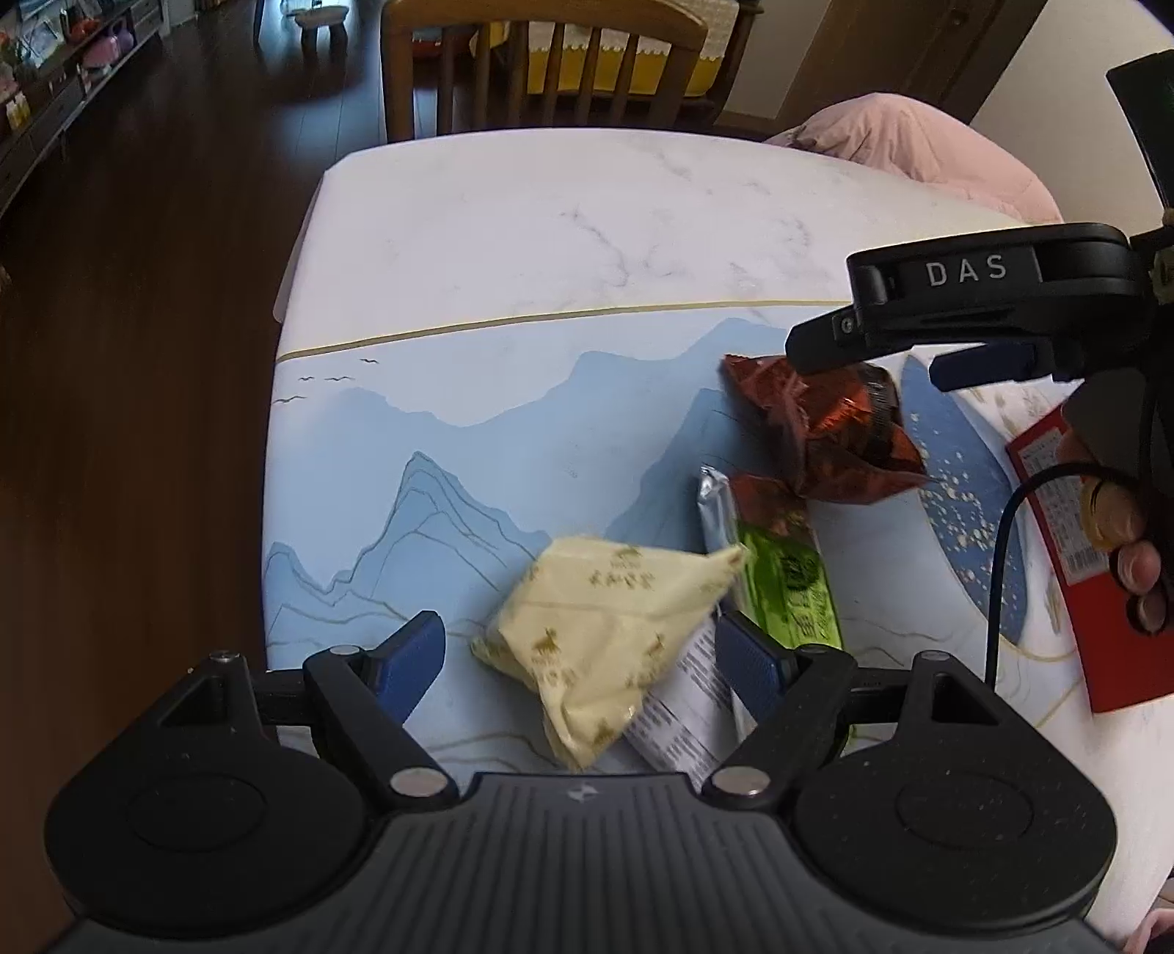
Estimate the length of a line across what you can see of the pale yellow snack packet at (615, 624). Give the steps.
Actual span ≈ 5.3 cm
Edge pixels: (533, 560), (671, 668)
Apparent span = √((671 − 533)² + (668 − 560)²) = 175 px
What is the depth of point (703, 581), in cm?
15.0
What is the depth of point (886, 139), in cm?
57.4
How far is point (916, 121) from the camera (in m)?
0.55
